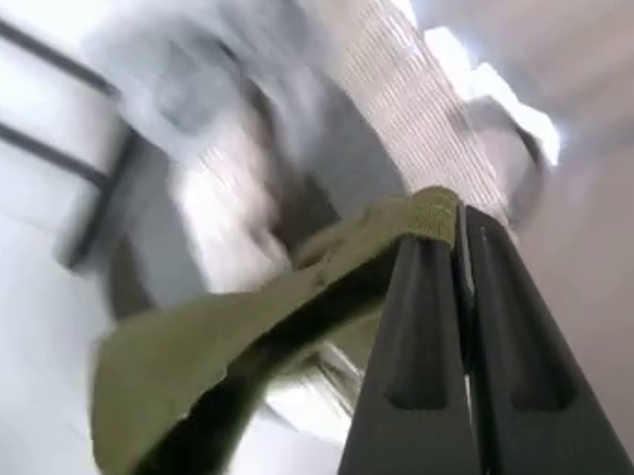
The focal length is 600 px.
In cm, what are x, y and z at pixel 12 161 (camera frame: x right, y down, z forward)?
(-41.1, -10.3, 87.4)

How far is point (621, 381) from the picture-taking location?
1.087 meters

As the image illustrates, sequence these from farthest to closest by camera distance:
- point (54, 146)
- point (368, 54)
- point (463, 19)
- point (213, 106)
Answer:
point (463, 19), point (54, 146), point (368, 54), point (213, 106)

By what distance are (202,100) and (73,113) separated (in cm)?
48.3

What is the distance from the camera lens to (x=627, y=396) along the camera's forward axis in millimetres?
1067

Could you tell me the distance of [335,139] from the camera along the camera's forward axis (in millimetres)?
875

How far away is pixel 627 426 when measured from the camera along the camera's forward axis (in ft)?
3.427

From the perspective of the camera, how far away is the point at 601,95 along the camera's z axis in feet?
4.758

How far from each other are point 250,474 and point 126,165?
50.4 centimetres

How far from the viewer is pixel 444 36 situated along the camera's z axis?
1.428 meters

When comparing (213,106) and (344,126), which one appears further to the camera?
(344,126)

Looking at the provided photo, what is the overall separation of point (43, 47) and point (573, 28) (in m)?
1.077

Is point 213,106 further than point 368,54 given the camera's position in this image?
No

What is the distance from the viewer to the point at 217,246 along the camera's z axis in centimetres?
59.7

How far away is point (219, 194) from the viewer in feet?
1.882

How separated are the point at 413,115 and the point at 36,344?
1.887ft

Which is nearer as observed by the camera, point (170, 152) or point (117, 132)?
point (170, 152)

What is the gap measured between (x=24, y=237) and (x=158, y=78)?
0.433m

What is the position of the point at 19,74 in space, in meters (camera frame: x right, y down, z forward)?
(-0.418, -0.231, 0.908)

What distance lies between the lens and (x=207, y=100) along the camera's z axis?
21.00 inches

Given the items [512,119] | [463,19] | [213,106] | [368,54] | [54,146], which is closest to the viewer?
[213,106]

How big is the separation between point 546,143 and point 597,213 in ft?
1.404

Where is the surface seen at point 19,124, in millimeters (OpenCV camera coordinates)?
(-409, -157, 888)
